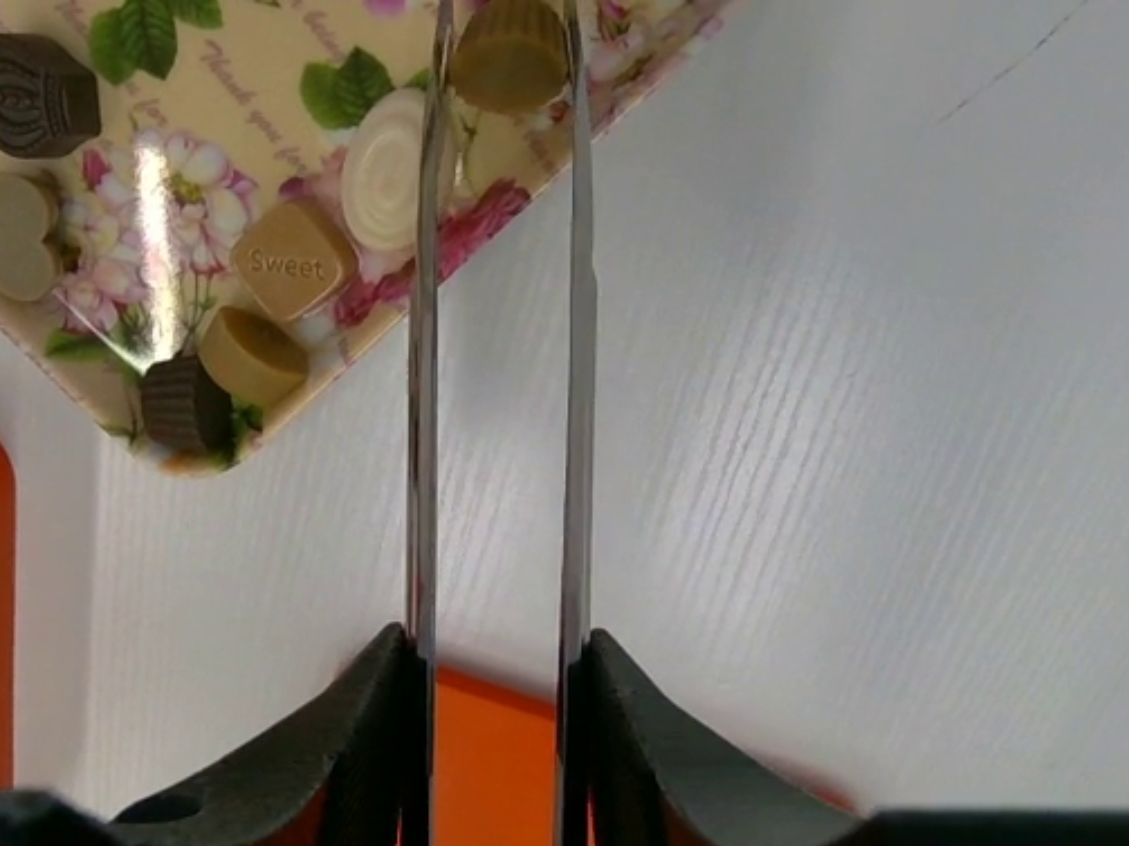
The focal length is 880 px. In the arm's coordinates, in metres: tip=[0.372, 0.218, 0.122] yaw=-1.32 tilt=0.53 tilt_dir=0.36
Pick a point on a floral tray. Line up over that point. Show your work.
Floral tray: pixel (248, 90)
Going straight down, the gripper lands at: (527, 478)
Gap right in the image ≈ -0.067 m
Gap up in the image ≈ 0.096 m
Image right, in the arm's axes = (cos(yaw), sin(yaw)) = (cos(-1.32), sin(-1.32)) = (0.248, -0.969)
Image up, in the arm's axes = (-sin(yaw), cos(yaw)) = (0.969, 0.248)
Move = gap right × image right + gap up × image up = -0.067 × (0.248, -0.969) + 0.096 × (0.969, 0.248) = (0.076, 0.089) m
New position = tip + move = (0.372, 0.218) + (0.076, 0.089) = (0.448, 0.307) m
Distance to move = √(0.076² + 0.089²) = 0.117 m
Already lined up (within 0.02 m)? 0.117 ≥ 0.02, so no
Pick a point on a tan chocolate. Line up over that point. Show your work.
Tan chocolate: pixel (292, 259)
Going straight down, the gripper lands at: (527, 478)
Gap right in the image ≈ -0.057 m
Gap up in the image ≈ 0.058 m
Image right, in the arm's axes = (cos(yaw), sin(yaw)) = (cos(-1.32), sin(-1.32)) = (0.248, -0.969)
Image up, in the arm's axes = (-sin(yaw), cos(yaw)) = (0.969, 0.248)
Move = gap right × image right + gap up × image up = -0.057 × (0.248, -0.969) + 0.058 × (0.969, 0.248) = (0.042, 0.070) m
New position = tip + move = (0.372, 0.218) + (0.042, 0.070) = (0.414, 0.288) m
Distance to move = √(0.042² + 0.070²) = 0.082 m
Already lined up (within 0.02 m)? 0.082 ≥ 0.02, so no
